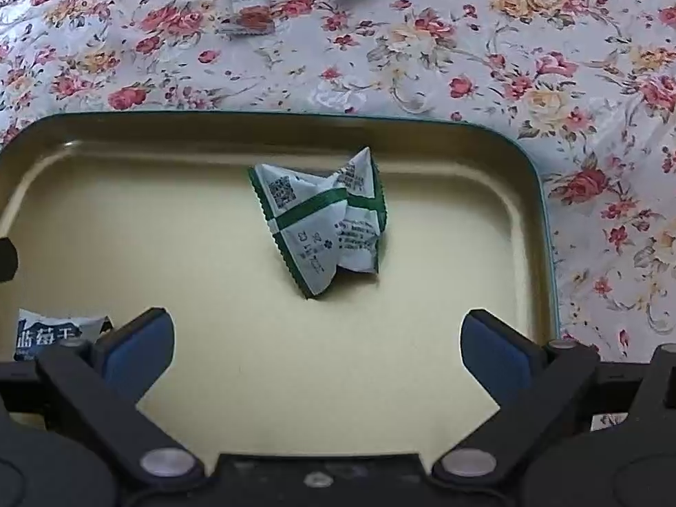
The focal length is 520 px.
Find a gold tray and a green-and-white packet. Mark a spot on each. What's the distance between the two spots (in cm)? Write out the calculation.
Gold tray: pixel (127, 215), depth ≈ 27.6 cm
Green-and-white packet: pixel (325, 224), depth ≈ 22.5 cm
Difference across the image ≈ 11.2 cm
Depth difference = 27.6 - 22.5 = 5.1 cm
Total distance = √(difference across the image² + depth difference²) = √(11.2² + 5.1²) = 12.3 cm
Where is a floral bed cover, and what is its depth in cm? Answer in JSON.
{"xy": [643, 3], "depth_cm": 28.4}
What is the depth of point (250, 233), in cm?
26.0
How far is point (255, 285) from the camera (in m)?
0.24
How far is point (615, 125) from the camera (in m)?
0.23
